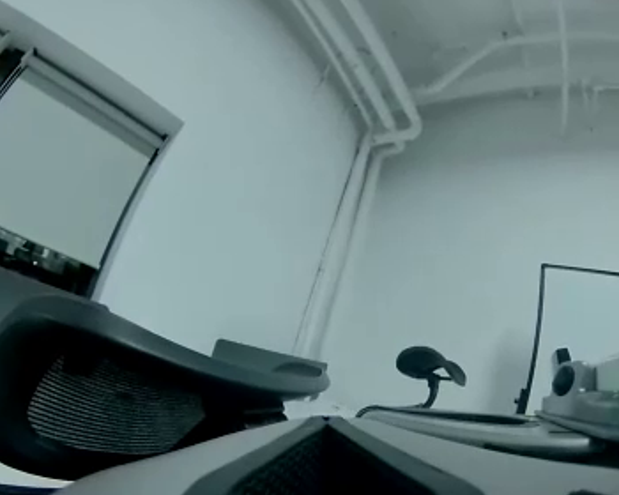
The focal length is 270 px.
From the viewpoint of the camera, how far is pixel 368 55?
1.591m

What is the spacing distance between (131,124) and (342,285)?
4.725ft

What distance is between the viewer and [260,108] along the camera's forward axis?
4.394 feet

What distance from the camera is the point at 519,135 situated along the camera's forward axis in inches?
65.61

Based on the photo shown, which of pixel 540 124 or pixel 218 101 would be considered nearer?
pixel 218 101

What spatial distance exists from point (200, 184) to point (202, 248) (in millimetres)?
270

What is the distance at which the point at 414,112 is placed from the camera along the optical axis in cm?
174.2

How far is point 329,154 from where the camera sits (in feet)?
5.790

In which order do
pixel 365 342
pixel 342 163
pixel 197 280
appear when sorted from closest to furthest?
pixel 197 280 → pixel 365 342 → pixel 342 163

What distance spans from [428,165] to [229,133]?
59.09 inches

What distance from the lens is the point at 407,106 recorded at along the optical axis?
1.720m

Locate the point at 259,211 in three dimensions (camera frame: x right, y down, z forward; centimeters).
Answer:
(-25.0, -18.3, 133.8)

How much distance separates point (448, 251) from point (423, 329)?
0.520 m

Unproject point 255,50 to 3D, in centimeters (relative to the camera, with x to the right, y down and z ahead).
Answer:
(-29.1, -106.5, 130.2)

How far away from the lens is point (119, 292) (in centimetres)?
84.9

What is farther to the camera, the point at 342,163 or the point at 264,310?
the point at 342,163

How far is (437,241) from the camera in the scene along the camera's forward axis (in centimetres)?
163.2

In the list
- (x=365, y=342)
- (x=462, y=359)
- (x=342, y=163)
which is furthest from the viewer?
(x=342, y=163)

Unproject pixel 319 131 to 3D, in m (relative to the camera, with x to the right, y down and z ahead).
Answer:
(0.058, -0.745, 1.685)

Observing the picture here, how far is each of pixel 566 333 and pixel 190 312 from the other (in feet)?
5.050

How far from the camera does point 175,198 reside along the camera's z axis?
102.5 centimetres

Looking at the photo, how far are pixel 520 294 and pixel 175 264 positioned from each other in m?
1.701

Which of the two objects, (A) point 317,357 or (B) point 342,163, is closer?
(A) point 317,357
